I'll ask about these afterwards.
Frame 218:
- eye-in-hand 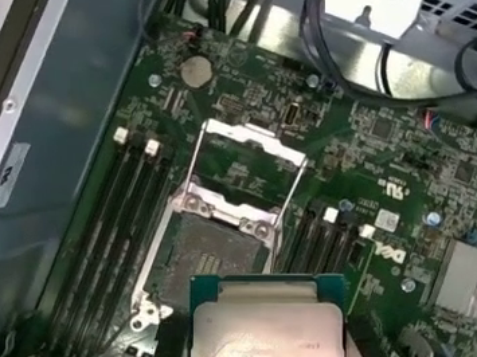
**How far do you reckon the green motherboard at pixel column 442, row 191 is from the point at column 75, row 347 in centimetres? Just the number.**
24.8

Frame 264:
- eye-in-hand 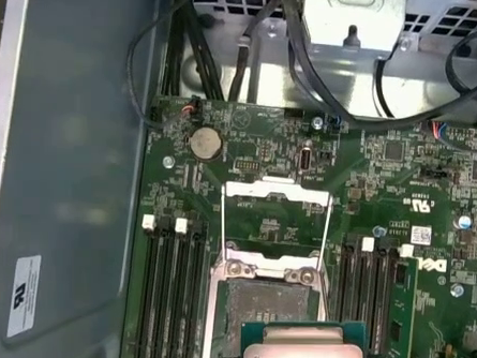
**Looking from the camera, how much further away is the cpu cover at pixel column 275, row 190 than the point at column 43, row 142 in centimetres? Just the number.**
5.5

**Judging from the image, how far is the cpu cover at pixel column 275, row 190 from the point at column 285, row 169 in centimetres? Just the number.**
5.1

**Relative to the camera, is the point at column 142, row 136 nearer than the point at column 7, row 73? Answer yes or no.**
no

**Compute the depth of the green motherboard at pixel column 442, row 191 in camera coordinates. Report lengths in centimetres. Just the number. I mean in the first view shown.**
33.7

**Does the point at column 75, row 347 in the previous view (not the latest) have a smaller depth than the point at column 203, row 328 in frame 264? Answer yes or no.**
no

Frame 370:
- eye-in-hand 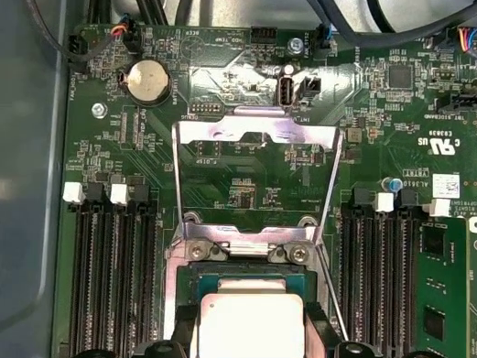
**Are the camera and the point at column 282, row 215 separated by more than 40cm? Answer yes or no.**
no

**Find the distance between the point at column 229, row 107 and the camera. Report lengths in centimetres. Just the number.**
17.6

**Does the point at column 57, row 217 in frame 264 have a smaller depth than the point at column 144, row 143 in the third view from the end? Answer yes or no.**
yes

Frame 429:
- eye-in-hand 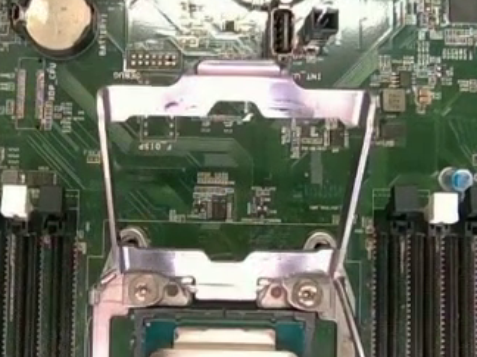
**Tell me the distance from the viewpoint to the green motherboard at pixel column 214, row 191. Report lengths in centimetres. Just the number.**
17.3

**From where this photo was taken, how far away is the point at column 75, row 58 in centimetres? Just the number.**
17.1

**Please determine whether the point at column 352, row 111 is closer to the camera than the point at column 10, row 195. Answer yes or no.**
no

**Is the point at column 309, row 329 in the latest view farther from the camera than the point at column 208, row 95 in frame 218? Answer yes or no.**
no

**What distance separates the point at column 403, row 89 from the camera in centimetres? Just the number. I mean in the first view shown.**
35.0

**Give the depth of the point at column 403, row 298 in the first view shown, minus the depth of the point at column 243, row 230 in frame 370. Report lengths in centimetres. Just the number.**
17.1

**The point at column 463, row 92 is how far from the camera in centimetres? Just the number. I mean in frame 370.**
17.7

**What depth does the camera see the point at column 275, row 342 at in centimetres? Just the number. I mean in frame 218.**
15.3

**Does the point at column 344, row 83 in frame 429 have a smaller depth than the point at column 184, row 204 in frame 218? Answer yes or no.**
yes

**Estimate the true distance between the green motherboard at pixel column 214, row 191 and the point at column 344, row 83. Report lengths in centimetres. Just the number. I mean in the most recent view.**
5.1

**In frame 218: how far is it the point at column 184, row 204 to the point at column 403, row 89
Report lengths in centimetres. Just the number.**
16.2

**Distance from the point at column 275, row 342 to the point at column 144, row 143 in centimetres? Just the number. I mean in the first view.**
20.1

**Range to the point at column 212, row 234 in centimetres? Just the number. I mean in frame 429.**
17.2

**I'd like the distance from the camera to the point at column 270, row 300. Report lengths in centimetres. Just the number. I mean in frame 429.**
16.6

